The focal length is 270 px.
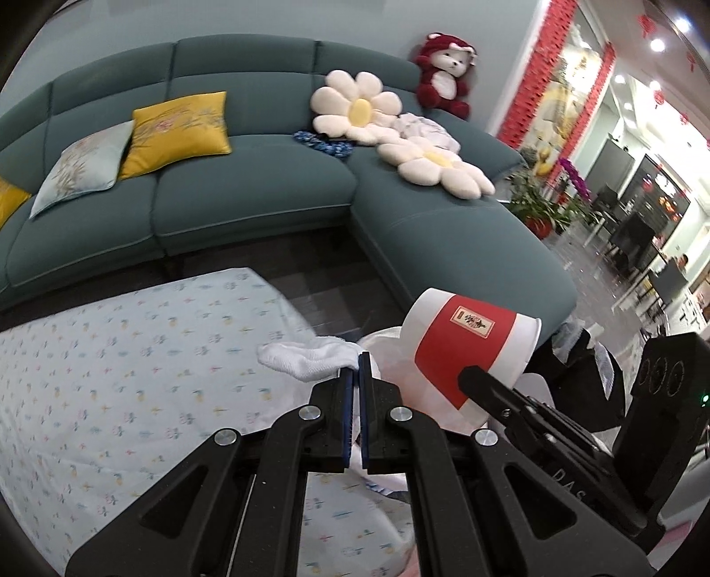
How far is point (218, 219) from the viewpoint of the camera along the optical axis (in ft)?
2.406

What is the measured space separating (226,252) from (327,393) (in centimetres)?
113.5

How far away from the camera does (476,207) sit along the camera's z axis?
0.930m

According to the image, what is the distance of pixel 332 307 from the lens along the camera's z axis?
1.035 m

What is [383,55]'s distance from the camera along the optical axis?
1147mm

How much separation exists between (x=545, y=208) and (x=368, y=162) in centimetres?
133.2

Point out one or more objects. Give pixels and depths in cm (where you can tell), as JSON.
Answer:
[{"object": "teal fabric sofa", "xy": [249, 195], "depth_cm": 76.0}, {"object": "white cloth glove", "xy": [310, 357]}]

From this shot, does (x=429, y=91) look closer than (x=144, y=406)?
No

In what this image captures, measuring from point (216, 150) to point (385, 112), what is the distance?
922mm

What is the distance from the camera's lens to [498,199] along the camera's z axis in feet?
5.390

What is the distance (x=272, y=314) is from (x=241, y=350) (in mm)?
84

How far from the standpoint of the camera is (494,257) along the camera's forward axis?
2.486 feet

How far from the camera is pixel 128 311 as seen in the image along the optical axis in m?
0.351

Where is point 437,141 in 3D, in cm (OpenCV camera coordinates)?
(42.7, -77.5, 124.9)

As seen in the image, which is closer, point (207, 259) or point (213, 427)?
point (213, 427)

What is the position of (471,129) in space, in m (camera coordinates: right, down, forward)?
(0.690, -0.948, 1.325)

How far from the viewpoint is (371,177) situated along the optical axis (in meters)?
0.938
